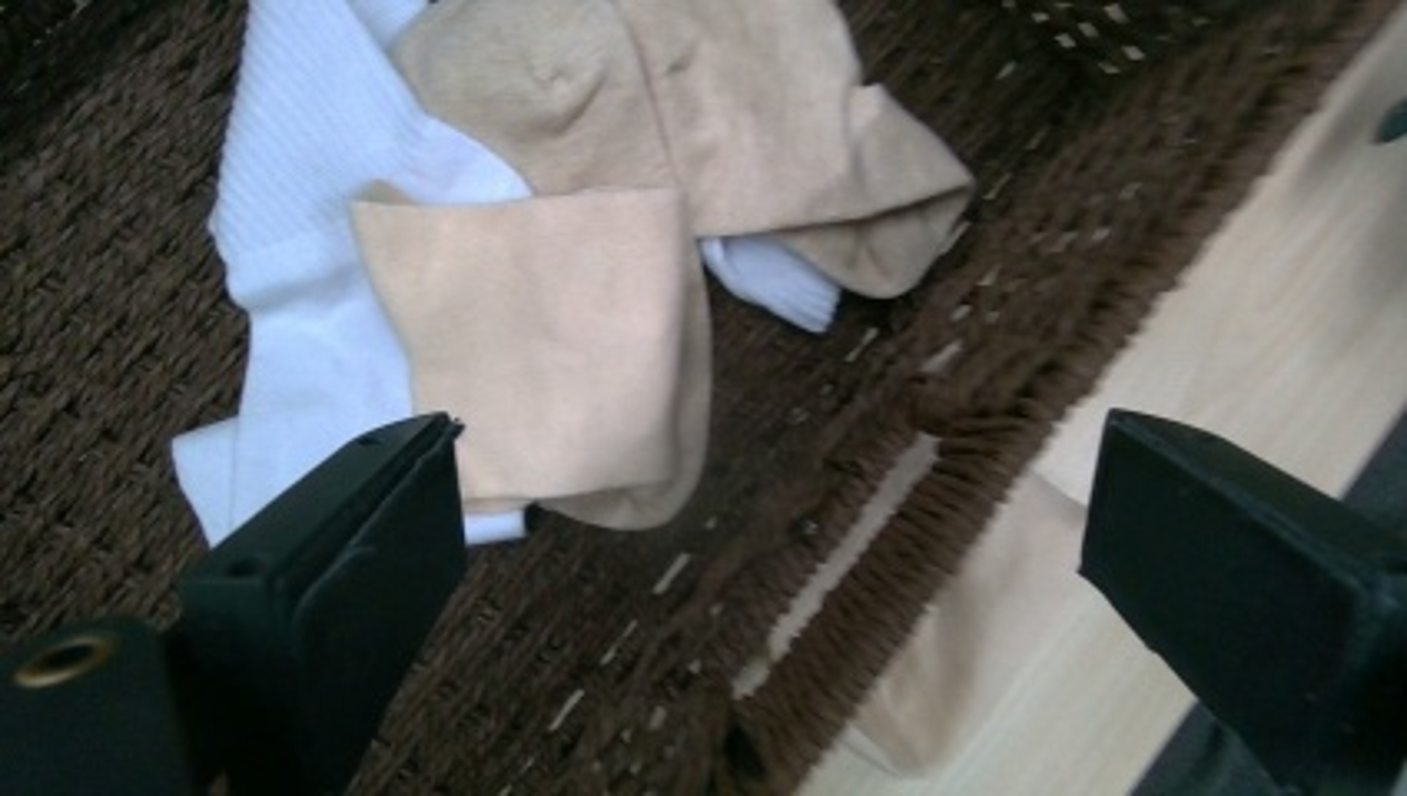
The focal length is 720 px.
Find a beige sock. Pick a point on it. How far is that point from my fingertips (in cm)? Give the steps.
Where the fingertips would meet: pixel (769, 439), depth ≈ 11.2 cm
Beige sock: pixel (539, 290), depth ≈ 18.9 cm
Ahead = object depth - fingertip depth = 18.9 - 11.2 = 7.7 cm
Right of the fingertips ≈ -5.3 cm
Down from the fingertips ≈ -3.5 cm
Total distance = √(ahead² + right² + down²) = √(7.7² + (-5.3)² + (-3.5)²) = 10.0 cm
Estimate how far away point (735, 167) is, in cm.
21.5
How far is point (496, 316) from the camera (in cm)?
19.0
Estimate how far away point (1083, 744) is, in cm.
25.2
